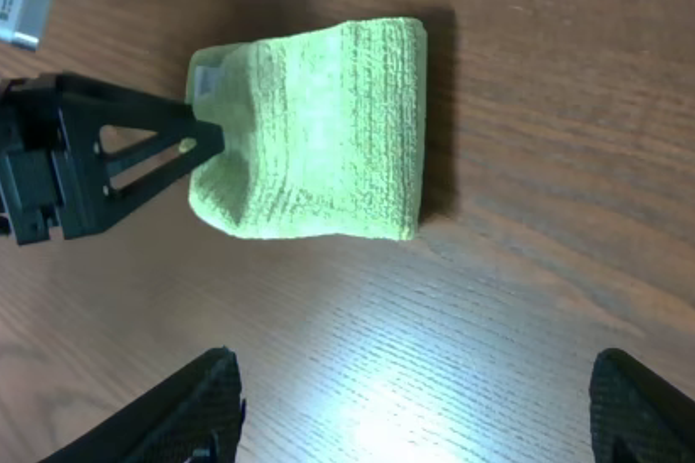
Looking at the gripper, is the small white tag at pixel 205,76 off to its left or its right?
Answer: left
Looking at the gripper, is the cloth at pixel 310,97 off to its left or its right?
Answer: left
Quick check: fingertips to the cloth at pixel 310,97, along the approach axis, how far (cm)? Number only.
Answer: 21.8
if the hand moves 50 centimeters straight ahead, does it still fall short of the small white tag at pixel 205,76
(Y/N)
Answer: N
